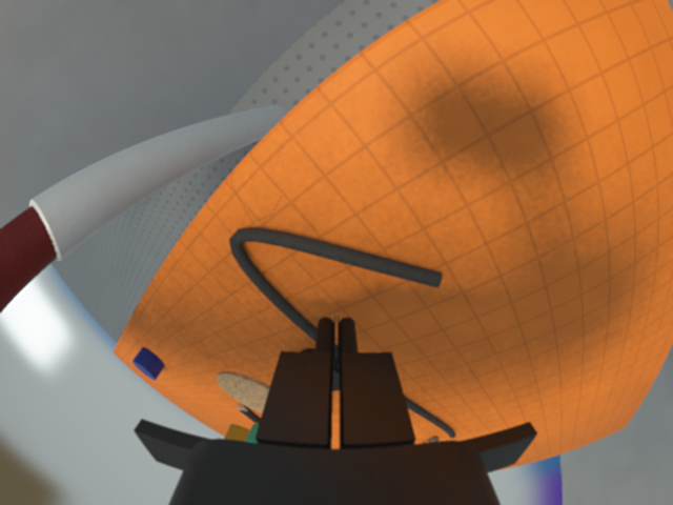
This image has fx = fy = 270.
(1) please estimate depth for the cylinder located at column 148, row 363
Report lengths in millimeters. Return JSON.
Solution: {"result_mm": 273}
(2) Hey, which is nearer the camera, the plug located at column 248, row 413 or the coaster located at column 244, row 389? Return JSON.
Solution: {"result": "coaster"}
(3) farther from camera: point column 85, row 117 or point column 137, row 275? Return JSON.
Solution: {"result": "point column 137, row 275"}
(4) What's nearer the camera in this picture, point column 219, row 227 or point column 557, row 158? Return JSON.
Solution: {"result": "point column 557, row 158"}
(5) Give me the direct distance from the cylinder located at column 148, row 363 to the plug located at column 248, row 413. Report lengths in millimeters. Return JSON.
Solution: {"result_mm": 151}
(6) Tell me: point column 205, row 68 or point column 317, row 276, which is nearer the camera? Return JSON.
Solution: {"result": "point column 317, row 276"}
